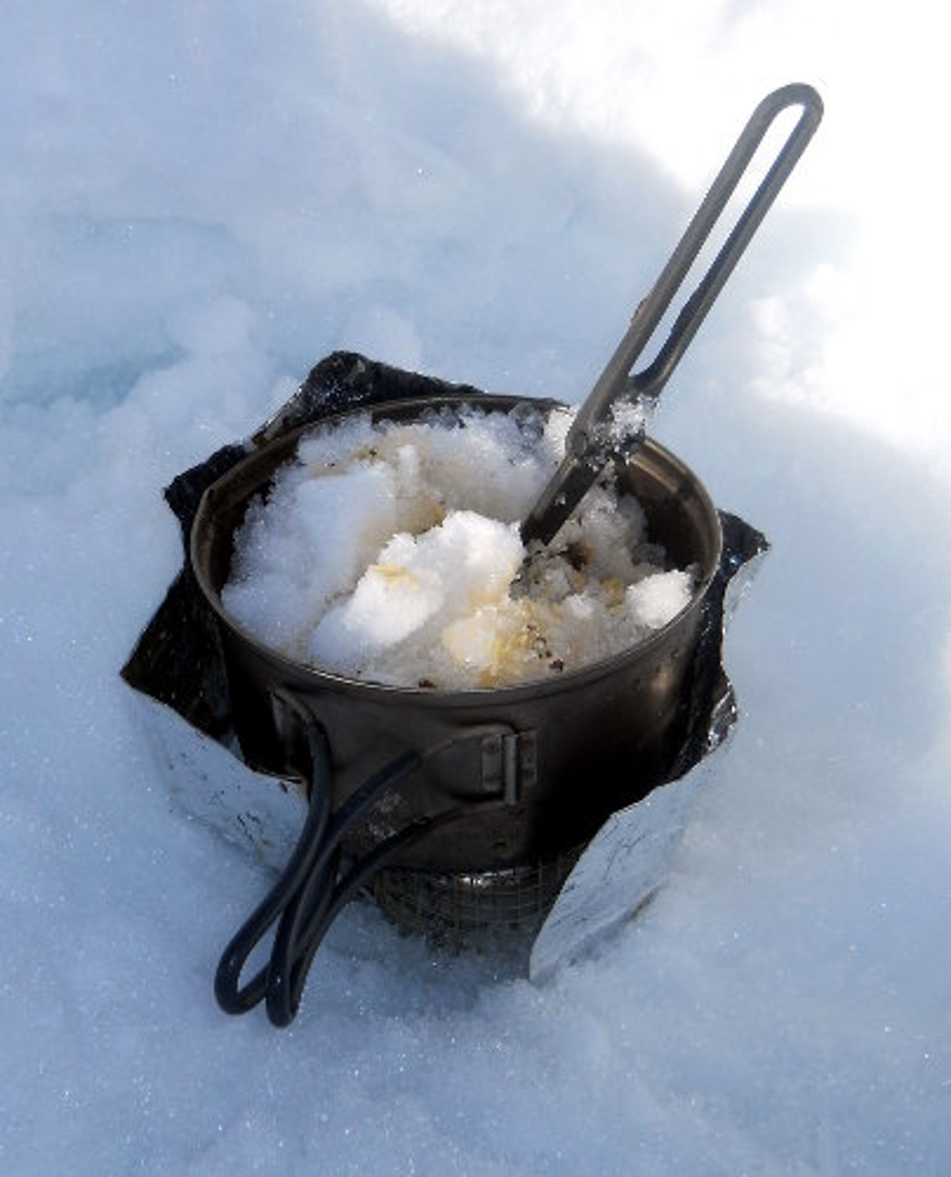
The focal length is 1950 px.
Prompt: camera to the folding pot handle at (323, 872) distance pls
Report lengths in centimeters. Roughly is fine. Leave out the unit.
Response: 43

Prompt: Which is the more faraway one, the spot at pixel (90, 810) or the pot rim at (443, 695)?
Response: spot at pixel (90, 810)

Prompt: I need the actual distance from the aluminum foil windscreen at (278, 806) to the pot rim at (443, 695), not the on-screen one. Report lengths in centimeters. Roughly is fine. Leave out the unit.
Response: 6

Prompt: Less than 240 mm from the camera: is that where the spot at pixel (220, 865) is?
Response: No.

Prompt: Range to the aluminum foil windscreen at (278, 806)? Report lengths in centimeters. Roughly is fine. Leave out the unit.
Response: 47

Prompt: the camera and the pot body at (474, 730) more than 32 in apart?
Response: No.

